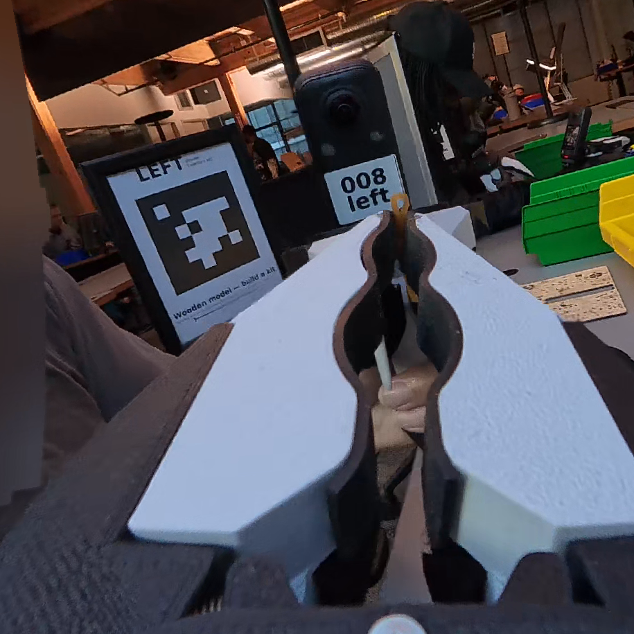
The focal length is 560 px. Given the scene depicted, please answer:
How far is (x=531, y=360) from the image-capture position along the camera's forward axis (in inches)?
3.31

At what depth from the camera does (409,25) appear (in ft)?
3.805

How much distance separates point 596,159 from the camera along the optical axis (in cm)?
105.4

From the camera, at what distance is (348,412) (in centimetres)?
8.1

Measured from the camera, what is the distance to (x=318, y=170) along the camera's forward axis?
28.6 centimetres

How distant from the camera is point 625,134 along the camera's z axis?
5.122 feet

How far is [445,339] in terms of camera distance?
9.6 centimetres

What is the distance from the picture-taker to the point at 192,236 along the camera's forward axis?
879 millimetres
